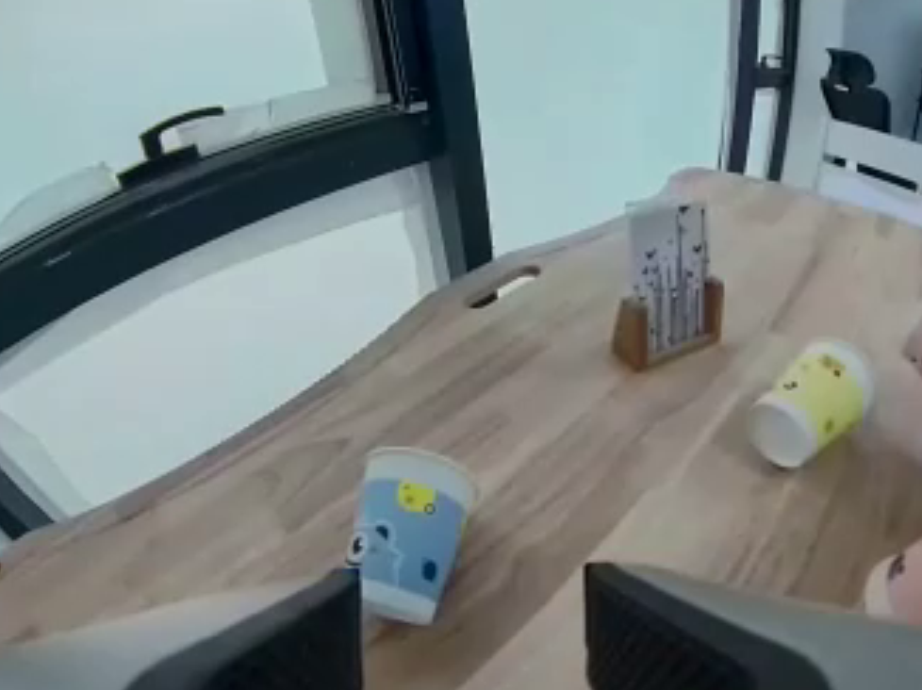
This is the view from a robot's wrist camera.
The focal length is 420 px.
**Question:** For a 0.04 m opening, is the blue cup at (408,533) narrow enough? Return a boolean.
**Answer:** False

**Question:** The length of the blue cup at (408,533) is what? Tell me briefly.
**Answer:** Approximately 0.089 m.

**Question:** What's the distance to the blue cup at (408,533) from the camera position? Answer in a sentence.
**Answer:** Its depth is about 0.210 m.

